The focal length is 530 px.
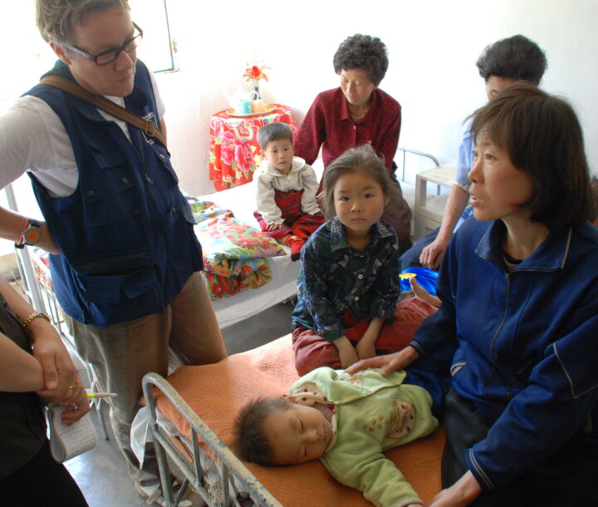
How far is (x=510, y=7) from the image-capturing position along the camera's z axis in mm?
3064

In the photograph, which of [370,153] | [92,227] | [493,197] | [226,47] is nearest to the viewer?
[493,197]

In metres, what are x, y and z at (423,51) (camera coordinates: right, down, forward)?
(0.85, -1.38, 3.62)

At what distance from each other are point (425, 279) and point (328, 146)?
45.7 inches

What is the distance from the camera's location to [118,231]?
1.52 metres

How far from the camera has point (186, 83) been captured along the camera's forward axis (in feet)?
16.1

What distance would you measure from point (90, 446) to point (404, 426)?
84cm

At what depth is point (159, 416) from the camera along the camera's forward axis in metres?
1.68

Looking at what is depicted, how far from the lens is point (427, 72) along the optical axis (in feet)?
12.0

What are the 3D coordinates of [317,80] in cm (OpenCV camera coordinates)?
(16, -149, 455)

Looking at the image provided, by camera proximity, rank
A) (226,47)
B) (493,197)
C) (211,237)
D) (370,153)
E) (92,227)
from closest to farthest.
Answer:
(493,197) → (92,227) → (370,153) → (211,237) → (226,47)

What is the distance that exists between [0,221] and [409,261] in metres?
1.77

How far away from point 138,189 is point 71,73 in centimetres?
36

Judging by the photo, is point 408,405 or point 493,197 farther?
point 408,405

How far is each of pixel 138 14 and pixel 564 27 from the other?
338 cm

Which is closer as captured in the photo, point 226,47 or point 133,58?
point 133,58

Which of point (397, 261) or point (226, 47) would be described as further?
point (226, 47)

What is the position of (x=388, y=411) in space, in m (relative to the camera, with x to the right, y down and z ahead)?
(0.25, 0.44, 1.48)

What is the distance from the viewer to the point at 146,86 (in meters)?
1.70

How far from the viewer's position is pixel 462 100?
3477mm

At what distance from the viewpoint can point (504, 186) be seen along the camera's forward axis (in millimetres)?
1211

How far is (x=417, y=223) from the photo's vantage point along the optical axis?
3.36 meters

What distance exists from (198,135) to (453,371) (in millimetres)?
4134
